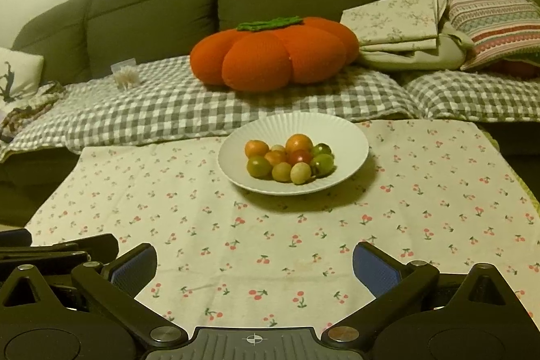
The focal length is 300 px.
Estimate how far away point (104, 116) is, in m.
0.604
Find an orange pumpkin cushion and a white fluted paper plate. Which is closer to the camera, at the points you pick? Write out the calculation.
Orange pumpkin cushion: at (258, 57), depth ~ 50.2 cm
White fluted paper plate: at (346, 139), depth ~ 42.5 cm
Depths: 42.5 < 50.2
Answer: white fluted paper plate
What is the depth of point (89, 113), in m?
0.625
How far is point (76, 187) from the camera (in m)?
0.491
